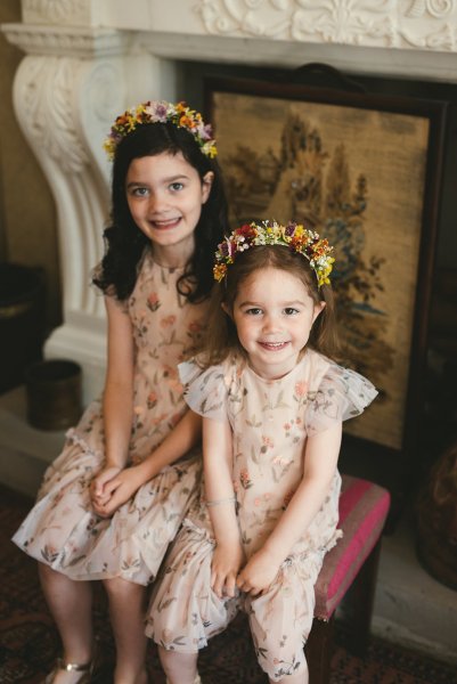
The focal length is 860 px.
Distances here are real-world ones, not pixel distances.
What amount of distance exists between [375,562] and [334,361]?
48 centimetres

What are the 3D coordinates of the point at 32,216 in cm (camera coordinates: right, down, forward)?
(-66, -43, 291)

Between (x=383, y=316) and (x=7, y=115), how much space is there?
1473 mm

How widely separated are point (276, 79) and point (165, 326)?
2.33 ft

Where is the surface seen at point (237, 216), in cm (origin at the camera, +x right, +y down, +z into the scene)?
(2, -33, 228)

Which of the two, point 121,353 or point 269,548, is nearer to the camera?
point 269,548

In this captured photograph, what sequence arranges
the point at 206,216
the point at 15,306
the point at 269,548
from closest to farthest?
the point at 269,548 → the point at 206,216 → the point at 15,306

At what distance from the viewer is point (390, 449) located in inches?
85.0

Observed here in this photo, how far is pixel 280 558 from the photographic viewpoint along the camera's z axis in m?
1.50

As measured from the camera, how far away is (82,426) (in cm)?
192

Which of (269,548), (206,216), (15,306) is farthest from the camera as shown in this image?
(15,306)

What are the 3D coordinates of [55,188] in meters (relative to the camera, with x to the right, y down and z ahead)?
(-0.50, -0.44, 2.47)

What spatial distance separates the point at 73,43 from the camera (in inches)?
86.3

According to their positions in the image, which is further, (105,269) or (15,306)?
(15,306)

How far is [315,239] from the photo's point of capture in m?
1.55

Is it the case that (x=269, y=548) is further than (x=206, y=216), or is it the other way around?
(x=206, y=216)

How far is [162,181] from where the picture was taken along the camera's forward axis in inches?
67.2

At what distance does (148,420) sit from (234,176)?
29.1 inches

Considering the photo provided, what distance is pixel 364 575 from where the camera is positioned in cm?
183

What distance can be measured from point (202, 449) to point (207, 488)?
0.75ft

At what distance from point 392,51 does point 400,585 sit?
1.19 meters

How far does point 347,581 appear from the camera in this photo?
1613 millimetres

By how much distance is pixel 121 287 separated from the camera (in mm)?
1864
